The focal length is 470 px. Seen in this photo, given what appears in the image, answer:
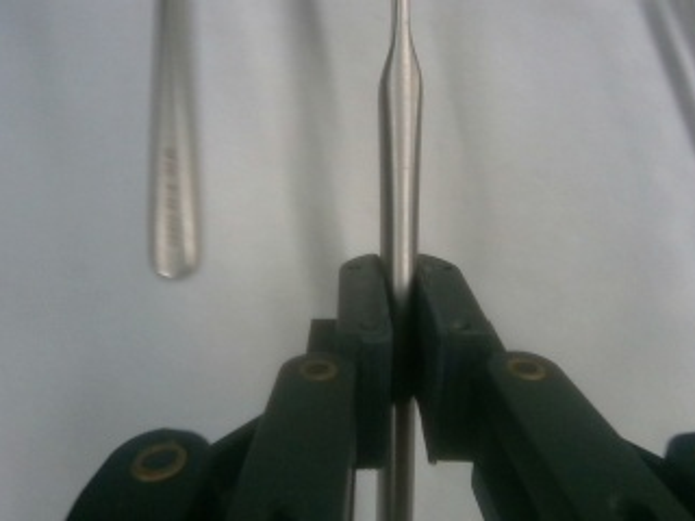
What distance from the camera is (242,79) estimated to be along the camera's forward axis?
15.2cm

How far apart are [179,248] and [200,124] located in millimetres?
40

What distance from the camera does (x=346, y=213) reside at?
0.483 feet

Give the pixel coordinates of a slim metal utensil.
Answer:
(398, 131)

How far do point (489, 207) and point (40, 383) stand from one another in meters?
0.14

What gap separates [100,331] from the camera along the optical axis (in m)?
0.14

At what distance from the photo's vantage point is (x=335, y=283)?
0.470 feet

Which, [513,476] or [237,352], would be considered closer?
[513,476]

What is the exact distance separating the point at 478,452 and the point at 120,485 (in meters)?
0.05

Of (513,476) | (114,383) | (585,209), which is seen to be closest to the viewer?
(513,476)

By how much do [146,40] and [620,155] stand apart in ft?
0.53

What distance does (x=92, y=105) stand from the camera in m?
0.15

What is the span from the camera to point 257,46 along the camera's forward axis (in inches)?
6.10

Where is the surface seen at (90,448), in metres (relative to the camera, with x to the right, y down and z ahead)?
(-0.071, 0.052, 0.130)

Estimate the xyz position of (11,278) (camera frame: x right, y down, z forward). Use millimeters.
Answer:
(-96, 5, 136)

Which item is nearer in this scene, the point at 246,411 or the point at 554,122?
the point at 246,411

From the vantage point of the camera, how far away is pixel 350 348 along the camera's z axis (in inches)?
2.94

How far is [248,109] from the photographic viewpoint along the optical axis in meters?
0.15

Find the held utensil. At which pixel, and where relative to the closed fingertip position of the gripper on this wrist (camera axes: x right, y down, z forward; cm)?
(174,163), offset (-6.3, -3.6, 3.4)
